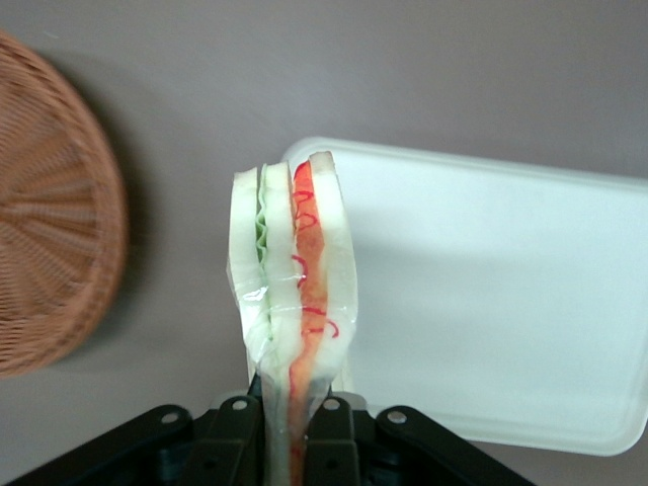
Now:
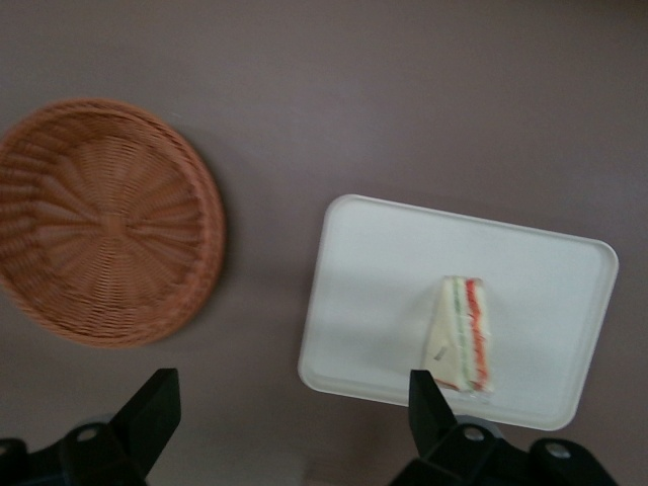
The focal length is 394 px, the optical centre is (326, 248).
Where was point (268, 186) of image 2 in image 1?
[195, 135]
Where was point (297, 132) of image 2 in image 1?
[229, 50]
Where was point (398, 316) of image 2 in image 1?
[392, 310]
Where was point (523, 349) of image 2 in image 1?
[569, 347]
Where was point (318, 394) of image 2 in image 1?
hidden
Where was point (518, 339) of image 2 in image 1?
[562, 333]
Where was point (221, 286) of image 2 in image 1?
[143, 281]
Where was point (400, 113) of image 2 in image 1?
[380, 12]
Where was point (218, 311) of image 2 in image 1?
[142, 316]
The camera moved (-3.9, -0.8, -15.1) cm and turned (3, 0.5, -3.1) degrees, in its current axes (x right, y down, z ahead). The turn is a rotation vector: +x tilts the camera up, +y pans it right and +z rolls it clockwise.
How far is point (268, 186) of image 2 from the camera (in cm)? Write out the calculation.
Same point in image 1: (195, 135)
Lens distortion: small
Corrected for the turn = (195, 135) rotated by (-3, -0.5, 3.1) degrees = (199, 150)
Disparity in x = 199 - 268 = -69 px
Pixels from centre = 199 - 326 = -127 px
Depth = (focal length · move right - pixels from centre · move ahead) / disparity = (394 · (-3.9) - (-127) · (-15.1)) / (-69) = (-1536.6 - 1917.7) / (-69) = -3454.3 / (-69) = 50.1 cm
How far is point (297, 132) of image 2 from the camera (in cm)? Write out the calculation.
Same point in image 1: (229, 50)
Lens distortion: small
Corrected for the turn = (229, 50) rotated by (-3, -0.5, 3.1) degrees = (238, 70)
Disparity in y = 70 - 132 = -62 px
Pixels from centre = 70 - 248 = -178 px
Depth = (focal length · move down - pixels from centre · move ahead) / disparity = (394 · (-0.8) - (-178) · (-15.1)) / (-62) = (-315.2 - 2687.8) / (-62) = -3003 / (-62) = 48.4 cm
